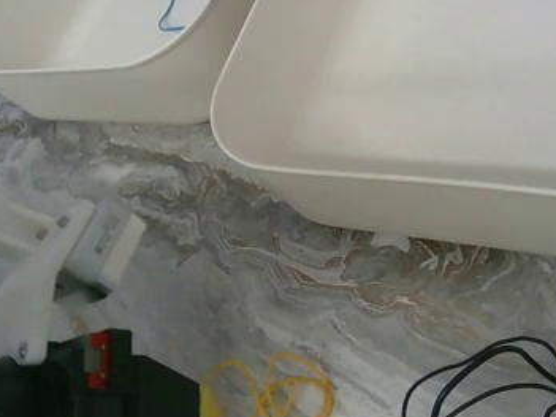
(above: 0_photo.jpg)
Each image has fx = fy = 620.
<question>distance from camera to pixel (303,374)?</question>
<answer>approx. 30.1 cm</answer>
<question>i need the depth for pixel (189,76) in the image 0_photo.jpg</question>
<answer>approx. 37.7 cm</answer>
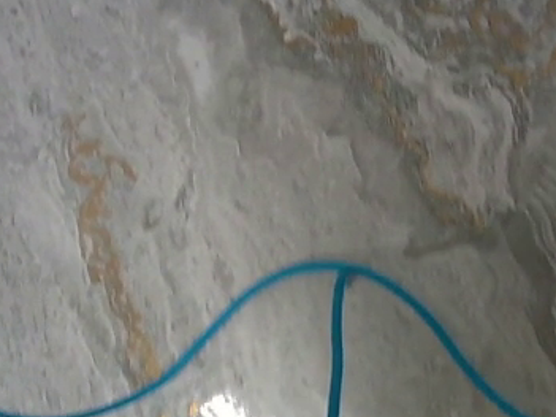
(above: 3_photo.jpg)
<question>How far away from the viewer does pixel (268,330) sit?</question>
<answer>approx. 13.7 cm</answer>
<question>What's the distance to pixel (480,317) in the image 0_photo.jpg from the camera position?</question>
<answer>approx. 27.4 cm</answer>
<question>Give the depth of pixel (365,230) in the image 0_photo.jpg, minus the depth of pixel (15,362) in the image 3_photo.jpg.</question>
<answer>14.7 cm</answer>
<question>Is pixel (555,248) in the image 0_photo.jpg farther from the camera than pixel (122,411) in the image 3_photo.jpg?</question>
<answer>yes</answer>
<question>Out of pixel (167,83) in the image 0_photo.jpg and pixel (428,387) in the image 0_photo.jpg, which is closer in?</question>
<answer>pixel (428,387) in the image 0_photo.jpg</answer>
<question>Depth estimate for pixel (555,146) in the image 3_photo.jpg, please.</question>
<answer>approx. 11.7 cm</answer>
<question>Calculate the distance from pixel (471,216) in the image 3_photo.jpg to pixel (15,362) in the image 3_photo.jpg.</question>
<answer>approx. 12.3 cm</answer>
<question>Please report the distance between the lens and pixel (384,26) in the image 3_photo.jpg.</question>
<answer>approx. 13.2 cm</answer>
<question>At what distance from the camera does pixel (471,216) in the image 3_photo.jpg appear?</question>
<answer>approx. 12.2 cm</answer>
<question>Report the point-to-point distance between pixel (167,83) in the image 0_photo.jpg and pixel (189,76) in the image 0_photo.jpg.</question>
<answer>approx. 1.4 cm</answer>
